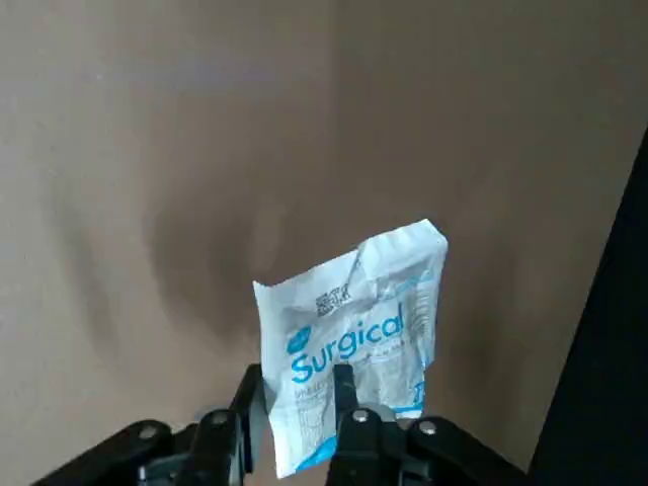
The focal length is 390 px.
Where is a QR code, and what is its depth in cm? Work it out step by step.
Position in the image: (329, 301)
Edges: (317, 308), (347, 291)
Span in the image = √((347 - 317)² + (308 - 291)²) = 34 px
Real span ≈ 1.2 cm
Distance = focal length · real span / span in the image = 390 · 1.2 / 34 = 13.8 cm
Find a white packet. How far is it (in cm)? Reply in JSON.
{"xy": [360, 309], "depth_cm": 14.4}
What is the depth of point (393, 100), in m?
0.157
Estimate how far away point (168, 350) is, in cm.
14.7
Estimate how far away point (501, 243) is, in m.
0.230
